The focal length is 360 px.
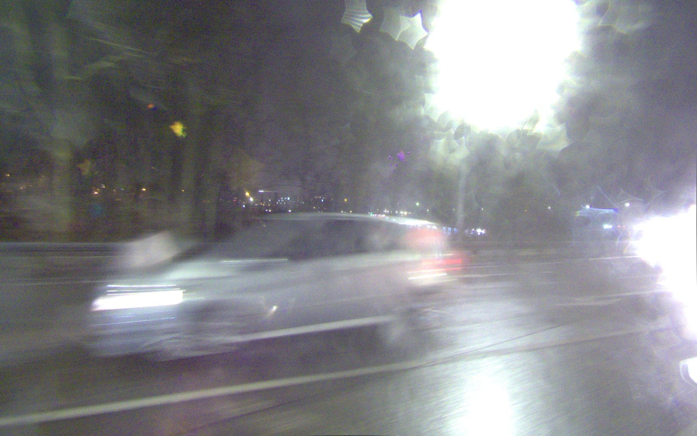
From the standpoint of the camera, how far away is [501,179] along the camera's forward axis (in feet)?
76.1

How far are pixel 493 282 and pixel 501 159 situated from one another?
15386 mm

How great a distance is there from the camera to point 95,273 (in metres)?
8.56

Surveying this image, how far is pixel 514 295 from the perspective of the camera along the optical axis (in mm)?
7665

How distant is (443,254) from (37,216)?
518 inches

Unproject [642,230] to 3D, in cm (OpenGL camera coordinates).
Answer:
(2276, -72, -2791)

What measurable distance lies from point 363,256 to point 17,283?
841cm

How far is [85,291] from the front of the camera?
8592 mm

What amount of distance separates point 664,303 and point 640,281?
324 centimetres

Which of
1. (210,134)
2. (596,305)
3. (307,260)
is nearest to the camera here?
(307,260)

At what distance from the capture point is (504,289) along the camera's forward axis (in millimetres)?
8172

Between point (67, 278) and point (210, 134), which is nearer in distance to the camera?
point (67, 278)

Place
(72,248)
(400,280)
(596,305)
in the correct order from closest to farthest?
(400,280), (596,305), (72,248)

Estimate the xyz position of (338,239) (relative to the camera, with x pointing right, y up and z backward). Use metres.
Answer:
(-0.17, -0.24, -4.82)

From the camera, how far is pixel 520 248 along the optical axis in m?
15.5

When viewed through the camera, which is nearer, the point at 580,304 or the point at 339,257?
the point at 339,257

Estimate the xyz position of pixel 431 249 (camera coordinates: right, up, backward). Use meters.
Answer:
(1.13, -0.39, -5.01)

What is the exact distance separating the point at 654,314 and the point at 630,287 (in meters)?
3.14

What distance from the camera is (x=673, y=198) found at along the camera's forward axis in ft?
77.4

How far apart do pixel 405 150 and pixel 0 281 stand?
1773 cm

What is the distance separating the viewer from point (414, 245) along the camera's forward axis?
16.2 feet

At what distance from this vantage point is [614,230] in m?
25.4

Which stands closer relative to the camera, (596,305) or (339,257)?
(339,257)
